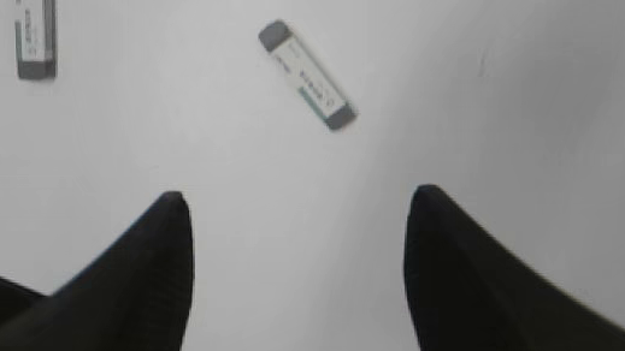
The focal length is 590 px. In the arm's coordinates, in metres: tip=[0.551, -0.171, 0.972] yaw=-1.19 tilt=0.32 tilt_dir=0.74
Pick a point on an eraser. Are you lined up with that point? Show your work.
Eraser: pixel (305, 73)
Spot straight below the gripper: (334, 118)
Error right in the image ≈ -0.014 m
Error up in the image ≈ 0.023 m
Image right, in the arm's axes = (cos(yaw), sin(yaw)) = (cos(-1.19), sin(-1.19)) = (0.372, -0.928)
Image up, in the arm's axes = (-sin(yaw), cos(yaw)) = (0.928, 0.372)
Move = error right × image right + error up × image up = -0.014 × (0.372, -0.928) + 0.023 × (0.928, 0.372) = (0.016, 0.022) m
Target = tip + move = (0.551, -0.171) + (0.016, 0.022) = (0.567, -0.149) m
Length of the move = √(0.016² + 0.022²) = 0.027 m
Lined up (within 0.02 m)? 0.027 ≥ 0.02, so no
